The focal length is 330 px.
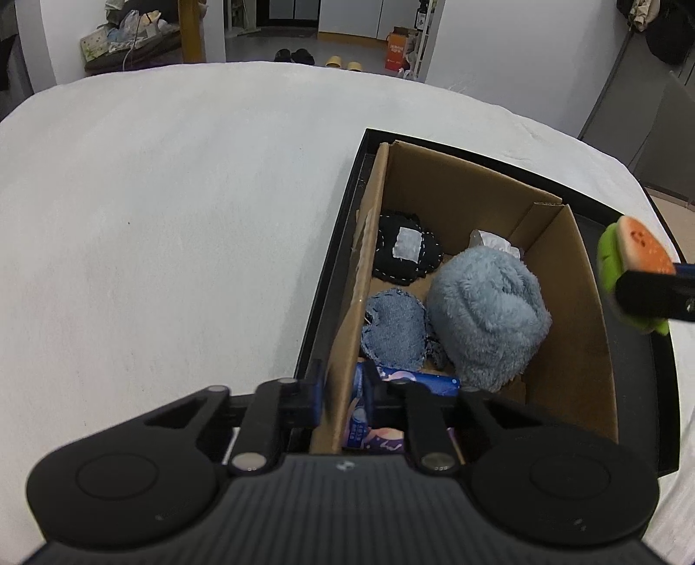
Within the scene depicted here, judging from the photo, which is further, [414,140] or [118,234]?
[414,140]

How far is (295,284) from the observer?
0.255 meters

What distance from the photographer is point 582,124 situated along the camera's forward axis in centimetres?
120.5

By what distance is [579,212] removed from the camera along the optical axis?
0.349 metres

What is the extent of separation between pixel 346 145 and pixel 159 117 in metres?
0.313

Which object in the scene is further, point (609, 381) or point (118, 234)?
point (118, 234)

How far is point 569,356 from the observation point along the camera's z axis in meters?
0.167

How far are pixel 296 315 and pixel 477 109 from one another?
55.2 centimetres

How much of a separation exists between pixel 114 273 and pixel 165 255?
5.5 centimetres

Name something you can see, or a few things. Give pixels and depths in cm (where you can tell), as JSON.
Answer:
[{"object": "fluffy light-blue plush", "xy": [486, 317], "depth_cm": 16.8}, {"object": "black tray", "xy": [348, 226]}, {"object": "blue packet", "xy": [438, 384]}, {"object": "hamburger", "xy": [629, 247]}, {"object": "brown cardboard box", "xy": [560, 304], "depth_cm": 19.3}]

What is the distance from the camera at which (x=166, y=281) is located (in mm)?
242

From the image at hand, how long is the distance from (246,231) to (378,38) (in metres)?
2.618

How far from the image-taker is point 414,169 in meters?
0.216

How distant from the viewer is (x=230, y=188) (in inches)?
12.35

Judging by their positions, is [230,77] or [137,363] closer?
[137,363]

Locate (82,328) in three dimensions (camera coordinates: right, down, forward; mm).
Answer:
(-222, 33, 206)

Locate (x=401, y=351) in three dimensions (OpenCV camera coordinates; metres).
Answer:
(0.036, 0.040, 0.202)

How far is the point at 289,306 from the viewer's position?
9.59 inches
